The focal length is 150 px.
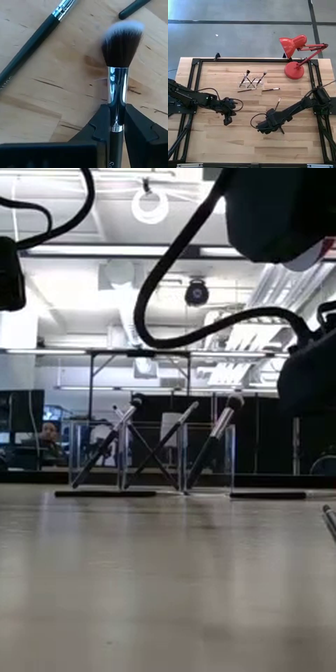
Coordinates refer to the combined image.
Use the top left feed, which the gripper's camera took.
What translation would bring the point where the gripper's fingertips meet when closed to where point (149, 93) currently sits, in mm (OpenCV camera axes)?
(25, -12, 2)

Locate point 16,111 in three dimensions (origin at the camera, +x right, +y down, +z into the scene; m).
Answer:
(-0.042, 0.017, 0.100)

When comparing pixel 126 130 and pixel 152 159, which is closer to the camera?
pixel 152 159

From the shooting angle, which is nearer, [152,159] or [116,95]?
[152,159]

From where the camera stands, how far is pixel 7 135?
10.4 cm

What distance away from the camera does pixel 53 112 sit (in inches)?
4.06

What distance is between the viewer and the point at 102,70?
0.099 metres

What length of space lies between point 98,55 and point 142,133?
0.176 ft

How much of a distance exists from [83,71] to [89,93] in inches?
0.63

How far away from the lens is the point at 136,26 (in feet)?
0.303

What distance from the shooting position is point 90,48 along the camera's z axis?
94 millimetres

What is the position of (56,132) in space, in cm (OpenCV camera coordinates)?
(-1.9, 3.4, 10.8)

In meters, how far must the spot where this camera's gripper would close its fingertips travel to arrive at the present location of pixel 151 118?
0.032

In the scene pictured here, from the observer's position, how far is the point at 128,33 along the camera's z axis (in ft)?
0.297

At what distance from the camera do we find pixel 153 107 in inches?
4.42

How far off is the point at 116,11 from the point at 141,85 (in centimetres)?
5.3

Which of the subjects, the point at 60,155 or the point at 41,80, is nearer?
the point at 60,155

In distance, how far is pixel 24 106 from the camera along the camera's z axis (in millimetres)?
100

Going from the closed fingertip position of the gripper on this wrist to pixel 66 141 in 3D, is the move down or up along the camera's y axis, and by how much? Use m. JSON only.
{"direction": "down", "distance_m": 0.022}

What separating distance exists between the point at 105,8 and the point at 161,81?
0.213 ft

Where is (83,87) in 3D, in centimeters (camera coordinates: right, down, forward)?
(0.0, 0.2, 10.1)

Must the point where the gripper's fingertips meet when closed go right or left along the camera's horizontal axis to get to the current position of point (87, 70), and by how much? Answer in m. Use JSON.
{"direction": "left", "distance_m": 0.022}

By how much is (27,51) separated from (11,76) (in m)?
0.018

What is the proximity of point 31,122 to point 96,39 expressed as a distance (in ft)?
0.222

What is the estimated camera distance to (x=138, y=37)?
0.093 meters
